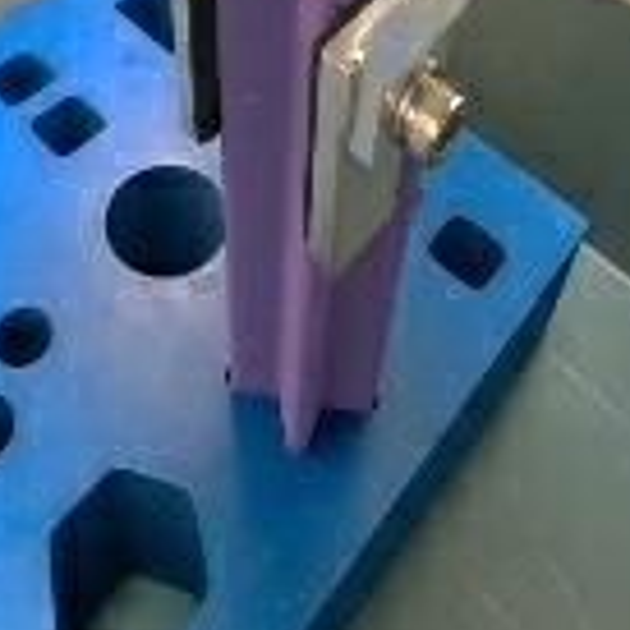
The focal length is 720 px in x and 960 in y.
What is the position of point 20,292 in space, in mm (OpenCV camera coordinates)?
(-95, -6, 225)

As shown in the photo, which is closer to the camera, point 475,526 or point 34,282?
point 34,282

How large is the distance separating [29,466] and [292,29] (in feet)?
0.403

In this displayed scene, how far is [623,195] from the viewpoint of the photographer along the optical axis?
32.1 cm

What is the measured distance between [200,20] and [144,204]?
135 millimetres

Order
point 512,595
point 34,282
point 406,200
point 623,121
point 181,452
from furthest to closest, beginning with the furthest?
point 623,121
point 512,595
point 34,282
point 181,452
point 406,200

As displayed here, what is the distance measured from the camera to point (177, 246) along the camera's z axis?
0.923 ft

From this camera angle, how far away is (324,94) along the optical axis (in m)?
0.120

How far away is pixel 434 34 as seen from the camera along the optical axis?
0.108 m

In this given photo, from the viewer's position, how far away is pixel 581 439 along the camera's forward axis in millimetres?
283

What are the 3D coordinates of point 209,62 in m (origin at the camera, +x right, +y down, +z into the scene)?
(-0.022, -0.039, 0.145)

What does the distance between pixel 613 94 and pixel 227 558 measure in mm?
225

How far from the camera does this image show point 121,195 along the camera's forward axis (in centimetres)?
25.6

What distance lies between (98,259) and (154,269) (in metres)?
0.049

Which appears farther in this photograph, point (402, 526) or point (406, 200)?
point (402, 526)

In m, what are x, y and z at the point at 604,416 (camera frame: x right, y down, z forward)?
(0.112, 0.029, 0.289)

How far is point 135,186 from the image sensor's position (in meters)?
0.260

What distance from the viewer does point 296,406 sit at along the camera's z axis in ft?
0.646

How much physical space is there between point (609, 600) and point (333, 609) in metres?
0.107

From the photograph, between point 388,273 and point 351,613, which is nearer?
point 388,273

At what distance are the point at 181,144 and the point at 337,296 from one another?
116 mm

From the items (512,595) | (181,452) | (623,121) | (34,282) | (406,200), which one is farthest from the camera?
(623,121)

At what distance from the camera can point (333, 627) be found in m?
0.209
